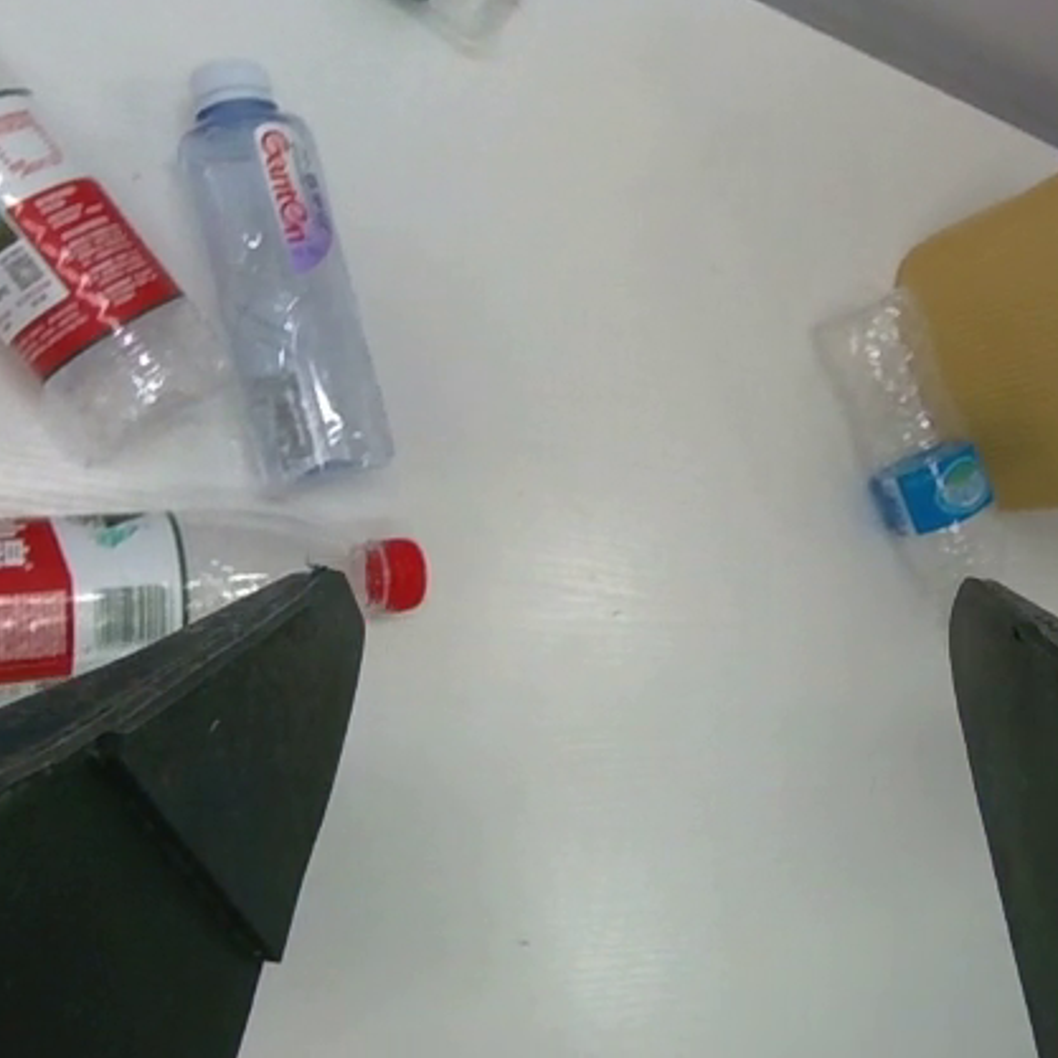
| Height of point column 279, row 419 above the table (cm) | 3.2 |
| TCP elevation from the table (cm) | 36.6 |
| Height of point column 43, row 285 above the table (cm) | 5.9 |
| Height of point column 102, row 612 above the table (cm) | 6.2 |
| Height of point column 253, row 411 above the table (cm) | 2.0 |
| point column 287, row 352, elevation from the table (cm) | 4.3 |
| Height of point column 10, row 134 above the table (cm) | 6.1 |
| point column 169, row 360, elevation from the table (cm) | 5.9 |
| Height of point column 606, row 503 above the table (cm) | 0.0 |
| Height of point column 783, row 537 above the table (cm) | 0.0 |
